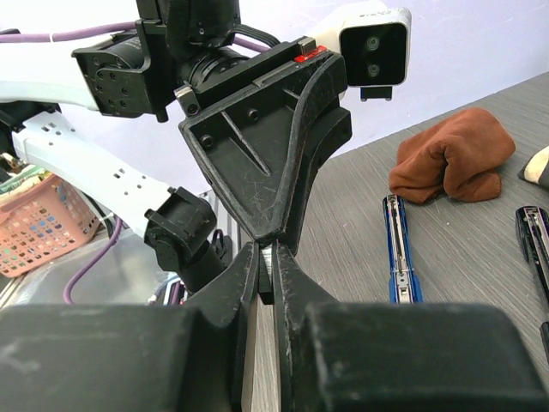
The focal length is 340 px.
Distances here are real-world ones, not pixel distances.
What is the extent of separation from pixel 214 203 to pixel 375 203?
343mm

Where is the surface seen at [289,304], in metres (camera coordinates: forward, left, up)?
(0.080, -0.005, -0.022)

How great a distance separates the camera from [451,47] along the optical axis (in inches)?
25.29

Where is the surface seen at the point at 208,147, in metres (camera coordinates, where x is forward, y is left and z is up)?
(0.180, 0.032, 0.033)

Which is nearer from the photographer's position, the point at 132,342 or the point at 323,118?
the point at 132,342

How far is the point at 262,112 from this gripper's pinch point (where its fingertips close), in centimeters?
8.1

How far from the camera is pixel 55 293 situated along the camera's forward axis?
0.664 meters

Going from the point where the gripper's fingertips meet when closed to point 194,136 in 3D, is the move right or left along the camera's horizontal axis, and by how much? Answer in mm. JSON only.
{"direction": "left", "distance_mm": 37}

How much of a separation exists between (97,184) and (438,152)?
42.3 centimetres

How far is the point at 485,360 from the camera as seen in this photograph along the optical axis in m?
0.031

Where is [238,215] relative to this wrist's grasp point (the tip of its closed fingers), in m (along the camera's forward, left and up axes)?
(0.001, 0.012, 0.016)

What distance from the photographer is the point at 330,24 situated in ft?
0.694

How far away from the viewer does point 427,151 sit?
42.3 centimetres

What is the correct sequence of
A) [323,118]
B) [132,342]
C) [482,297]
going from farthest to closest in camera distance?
[482,297]
[323,118]
[132,342]

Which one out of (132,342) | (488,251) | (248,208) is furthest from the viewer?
(488,251)

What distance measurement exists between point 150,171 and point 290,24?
16.40 inches

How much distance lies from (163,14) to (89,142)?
0.832 ft

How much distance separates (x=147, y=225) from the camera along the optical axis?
1.337ft

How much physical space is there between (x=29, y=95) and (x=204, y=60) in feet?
0.760

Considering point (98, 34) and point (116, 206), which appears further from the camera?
point (116, 206)

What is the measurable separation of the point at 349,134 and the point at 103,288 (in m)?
0.564

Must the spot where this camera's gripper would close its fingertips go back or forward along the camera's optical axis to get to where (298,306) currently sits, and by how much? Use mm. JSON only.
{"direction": "back", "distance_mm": 71}

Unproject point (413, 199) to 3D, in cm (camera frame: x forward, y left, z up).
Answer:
(47.0, -20.1, 1.4)

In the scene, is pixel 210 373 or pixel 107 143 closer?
pixel 210 373

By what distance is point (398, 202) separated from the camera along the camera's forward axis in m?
0.456

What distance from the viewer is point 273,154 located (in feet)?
0.554

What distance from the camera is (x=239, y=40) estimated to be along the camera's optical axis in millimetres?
274
